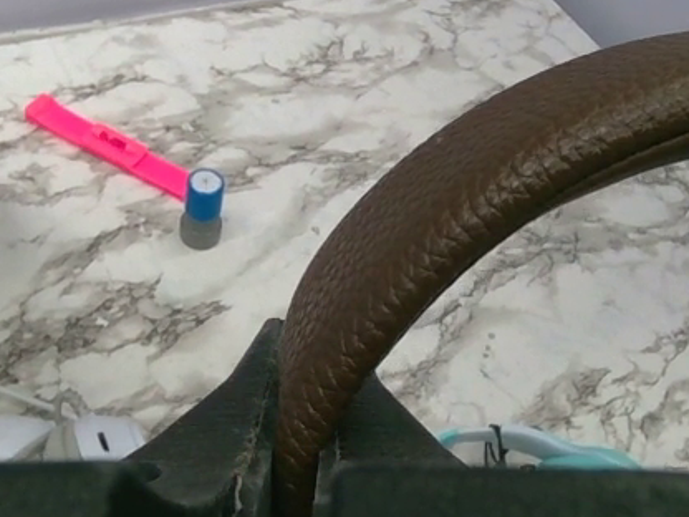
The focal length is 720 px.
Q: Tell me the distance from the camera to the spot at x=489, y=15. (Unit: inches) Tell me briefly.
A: Maybe 32.9 inches.
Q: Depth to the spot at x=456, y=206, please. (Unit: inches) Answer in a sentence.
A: I'd estimate 3.1 inches.
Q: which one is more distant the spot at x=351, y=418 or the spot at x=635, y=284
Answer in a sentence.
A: The spot at x=635, y=284 is the more distant one.
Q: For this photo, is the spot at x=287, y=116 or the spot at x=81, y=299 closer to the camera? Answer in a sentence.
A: Pretty sure it's the spot at x=81, y=299.
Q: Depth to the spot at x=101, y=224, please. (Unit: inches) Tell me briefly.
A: Close to 21.9 inches.
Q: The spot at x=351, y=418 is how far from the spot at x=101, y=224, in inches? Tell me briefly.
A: Roughly 19.9 inches.
